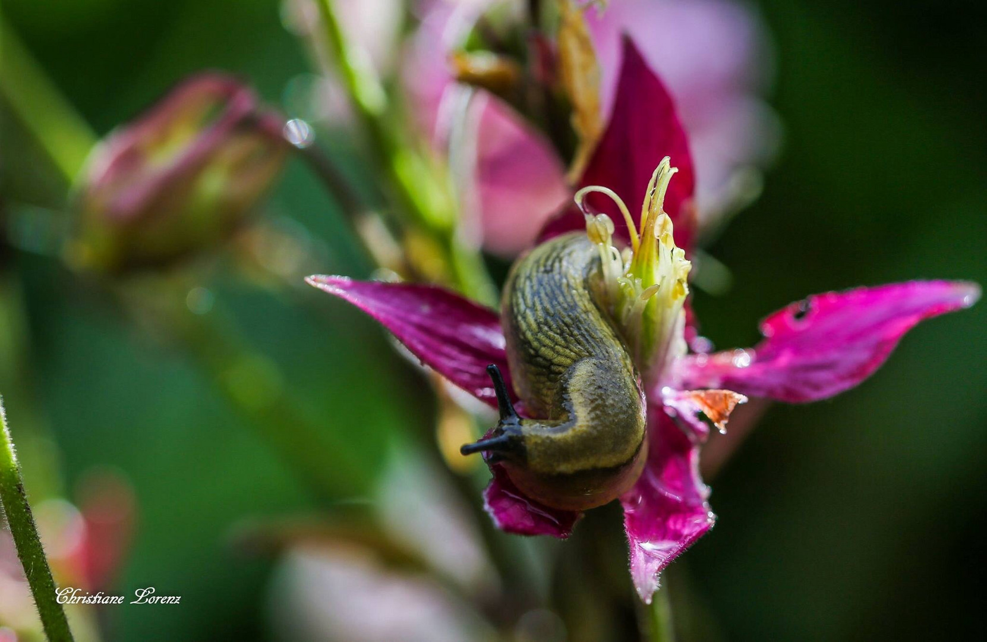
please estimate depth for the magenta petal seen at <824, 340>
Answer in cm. 11.3
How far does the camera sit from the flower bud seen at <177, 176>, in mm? 130
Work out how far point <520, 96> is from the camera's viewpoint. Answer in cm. 12.0
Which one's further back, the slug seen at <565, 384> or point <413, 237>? point <413, 237>
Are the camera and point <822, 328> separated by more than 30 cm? No
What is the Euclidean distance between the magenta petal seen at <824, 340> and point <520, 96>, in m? 0.029
